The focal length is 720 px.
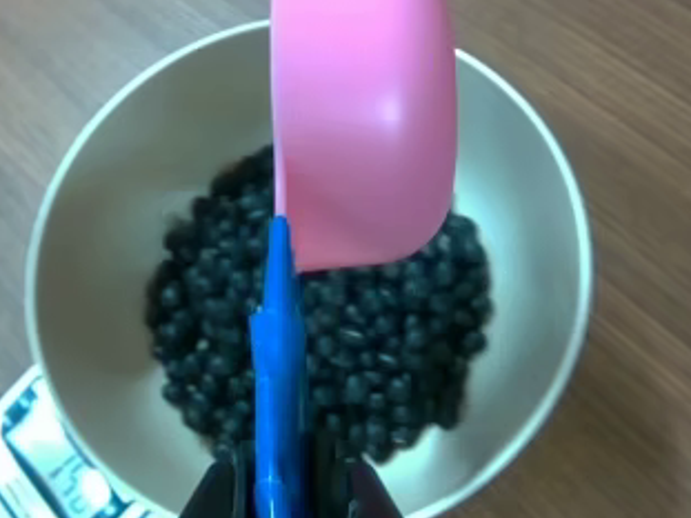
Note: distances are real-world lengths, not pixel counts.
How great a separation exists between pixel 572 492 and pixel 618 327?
0.222ft

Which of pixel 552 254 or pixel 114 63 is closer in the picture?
pixel 552 254

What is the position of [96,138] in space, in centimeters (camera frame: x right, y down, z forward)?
(-8.4, -4.0, 23.5)

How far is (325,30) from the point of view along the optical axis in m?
0.131

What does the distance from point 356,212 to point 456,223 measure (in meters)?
0.136

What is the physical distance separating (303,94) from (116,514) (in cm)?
20.6

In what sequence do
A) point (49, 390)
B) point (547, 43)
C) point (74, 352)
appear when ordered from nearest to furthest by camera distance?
1. point (49, 390)
2. point (74, 352)
3. point (547, 43)

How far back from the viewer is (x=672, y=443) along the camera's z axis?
282 mm

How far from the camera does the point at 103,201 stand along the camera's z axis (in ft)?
0.805

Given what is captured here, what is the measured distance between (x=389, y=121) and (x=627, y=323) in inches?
8.07

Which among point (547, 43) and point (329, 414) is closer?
point (329, 414)

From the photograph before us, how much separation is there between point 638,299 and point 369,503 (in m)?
0.251

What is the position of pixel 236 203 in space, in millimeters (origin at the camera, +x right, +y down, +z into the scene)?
(-42, -22, 276)

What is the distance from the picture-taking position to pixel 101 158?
0.788ft

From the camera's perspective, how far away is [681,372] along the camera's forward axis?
0.955ft

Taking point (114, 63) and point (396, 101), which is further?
point (114, 63)

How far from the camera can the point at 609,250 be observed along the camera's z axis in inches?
12.22

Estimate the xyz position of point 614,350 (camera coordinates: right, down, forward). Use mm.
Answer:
(106, 36, 296)

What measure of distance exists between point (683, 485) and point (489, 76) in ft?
0.556

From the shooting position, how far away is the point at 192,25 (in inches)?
14.73

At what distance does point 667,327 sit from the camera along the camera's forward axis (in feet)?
0.975

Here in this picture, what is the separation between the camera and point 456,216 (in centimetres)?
27.1

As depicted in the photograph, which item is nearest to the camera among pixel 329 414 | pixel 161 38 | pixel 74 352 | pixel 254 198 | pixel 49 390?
pixel 49 390
